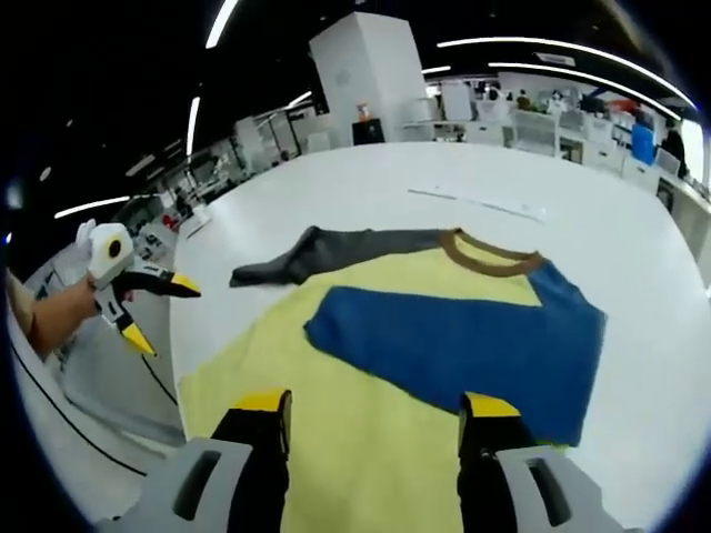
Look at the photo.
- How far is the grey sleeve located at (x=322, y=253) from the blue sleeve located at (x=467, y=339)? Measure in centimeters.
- 23.9 centimeters
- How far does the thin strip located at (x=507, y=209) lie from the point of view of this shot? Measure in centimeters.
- 32.6 centimeters
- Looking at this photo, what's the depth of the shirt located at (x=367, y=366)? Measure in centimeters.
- 19.4 centimeters
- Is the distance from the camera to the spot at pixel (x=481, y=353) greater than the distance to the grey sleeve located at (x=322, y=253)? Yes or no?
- no
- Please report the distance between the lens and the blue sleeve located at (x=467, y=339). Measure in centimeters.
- 18.8 centimeters
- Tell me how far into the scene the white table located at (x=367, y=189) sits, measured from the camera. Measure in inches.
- 21.0 inches
